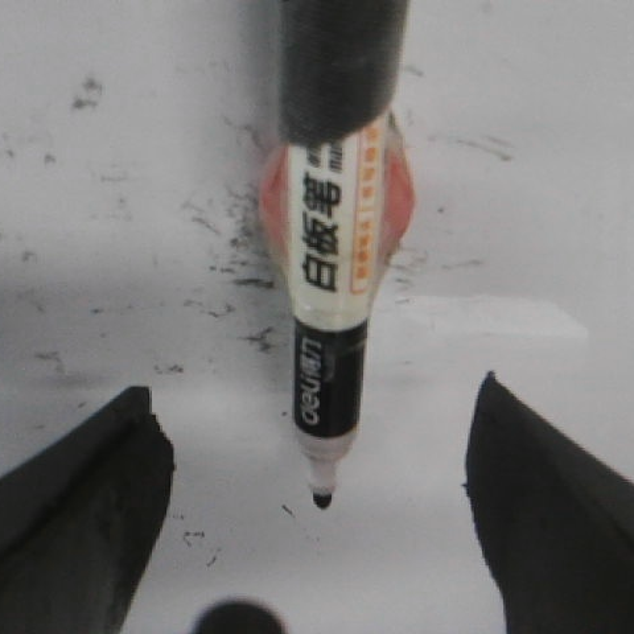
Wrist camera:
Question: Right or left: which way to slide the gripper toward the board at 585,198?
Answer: Right

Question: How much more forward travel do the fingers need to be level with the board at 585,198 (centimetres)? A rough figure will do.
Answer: 3 centimetres

